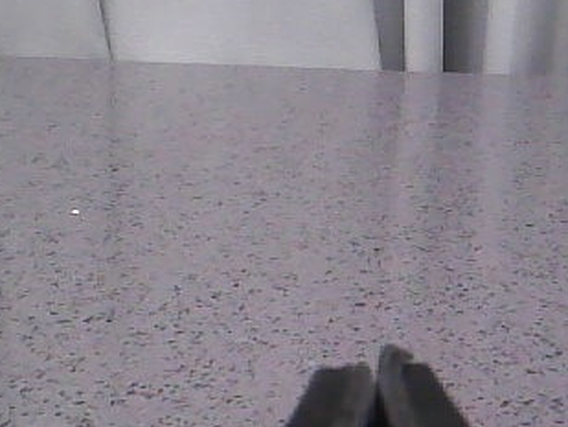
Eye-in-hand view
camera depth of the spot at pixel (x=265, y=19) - 63.5 centimeters.
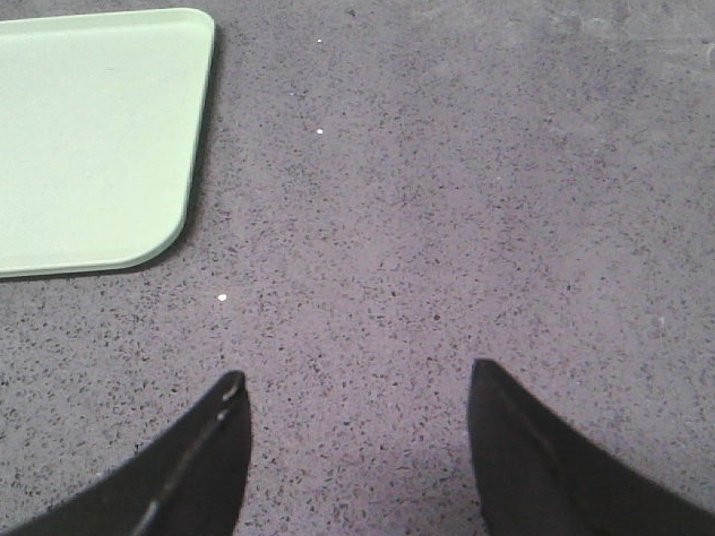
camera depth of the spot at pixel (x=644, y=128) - 37.3 centimeters.
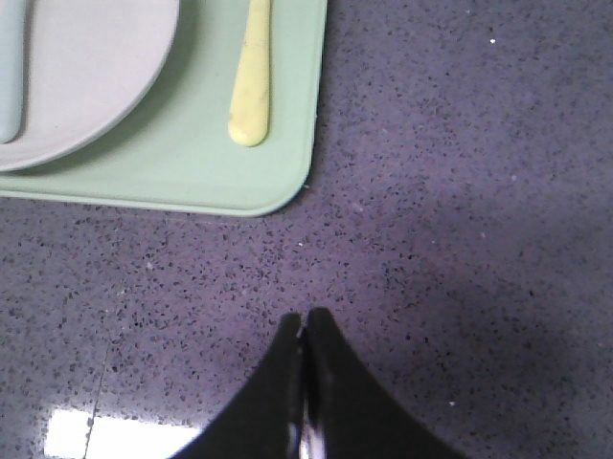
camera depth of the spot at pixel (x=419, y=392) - 23.3 centimeters.
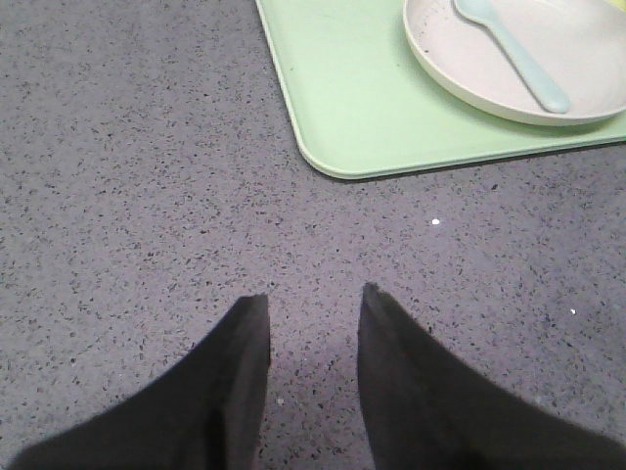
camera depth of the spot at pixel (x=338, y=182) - 31.4 centimeters.
